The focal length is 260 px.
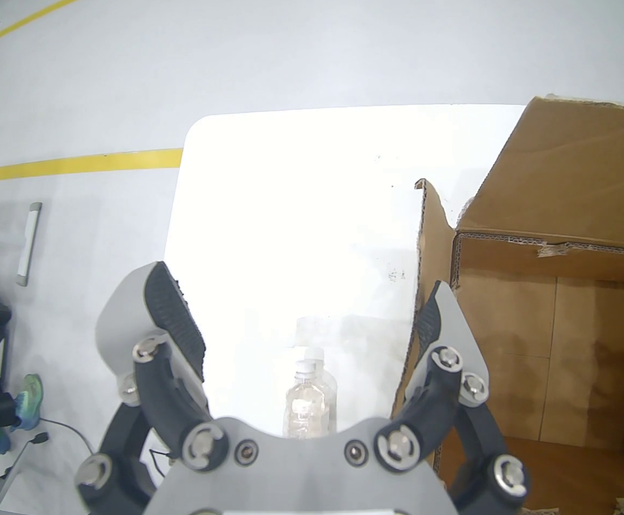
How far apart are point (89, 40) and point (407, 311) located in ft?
8.065

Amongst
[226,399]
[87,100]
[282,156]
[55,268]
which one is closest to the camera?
[226,399]

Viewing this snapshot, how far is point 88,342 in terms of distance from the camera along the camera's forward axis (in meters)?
1.151

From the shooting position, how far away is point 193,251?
455mm

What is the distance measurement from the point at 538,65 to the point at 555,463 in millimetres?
1438

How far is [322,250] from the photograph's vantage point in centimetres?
41.3

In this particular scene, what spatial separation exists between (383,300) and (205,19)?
1829 millimetres

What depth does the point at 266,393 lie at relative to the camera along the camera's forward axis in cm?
38.8

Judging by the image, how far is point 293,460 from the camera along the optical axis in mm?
54

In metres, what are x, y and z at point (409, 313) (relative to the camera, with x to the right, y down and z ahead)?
(0.142, 0.081, 0.373)

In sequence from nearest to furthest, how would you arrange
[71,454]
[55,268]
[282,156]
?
[282,156] < [71,454] < [55,268]

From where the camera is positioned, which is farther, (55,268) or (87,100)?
(87,100)

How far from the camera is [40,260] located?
50.73 inches

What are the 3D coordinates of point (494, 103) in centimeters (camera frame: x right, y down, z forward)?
(72.8, -61.5, 102.8)

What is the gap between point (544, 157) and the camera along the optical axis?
0.502 ft

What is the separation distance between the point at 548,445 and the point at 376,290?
300 millimetres

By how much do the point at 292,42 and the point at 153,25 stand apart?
917 millimetres

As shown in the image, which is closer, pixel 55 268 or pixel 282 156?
pixel 282 156

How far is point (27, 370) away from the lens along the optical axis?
1.186 metres

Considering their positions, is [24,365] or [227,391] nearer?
[227,391]

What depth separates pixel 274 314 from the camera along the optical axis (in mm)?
408

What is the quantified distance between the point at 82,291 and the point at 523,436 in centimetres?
168.6

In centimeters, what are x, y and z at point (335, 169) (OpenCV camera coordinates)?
(3.8, -14.3, 43.2)
